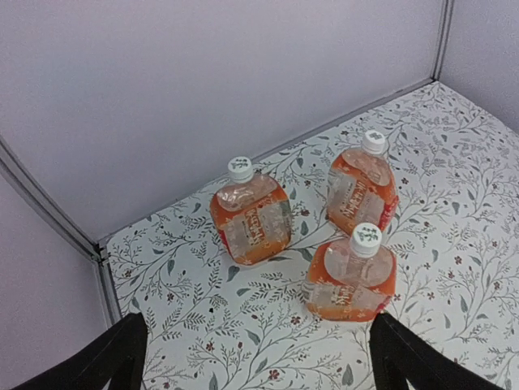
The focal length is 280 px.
If the photo were rotated 90 degrees clockwise, would the orange-drink bottle at (362, 195) appear above or below the white cap at (240, 166)?

Below

A speaker who always confuses left and right asks for 'the right one' of the white cap at (240, 166) and the orange-drink bottle at (362, 195) in this picture. Which do they actually want, the white cap at (240, 166) or the orange-drink bottle at (362, 195)?

The white cap

